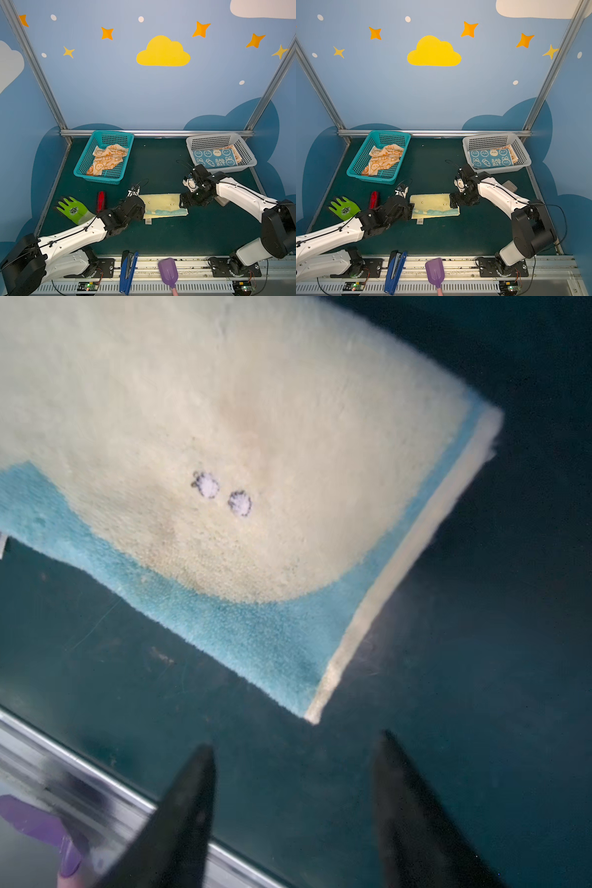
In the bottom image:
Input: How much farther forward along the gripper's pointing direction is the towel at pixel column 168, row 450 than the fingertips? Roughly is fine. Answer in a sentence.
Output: Moving straight along its axis, the tool tip reaches the level of the towel at pixel column 168, row 450 after 7cm.
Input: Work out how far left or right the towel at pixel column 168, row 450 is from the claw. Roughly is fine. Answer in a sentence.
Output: The TCP must translate sideways to align with the towel at pixel column 168, row 450, by 4cm left.
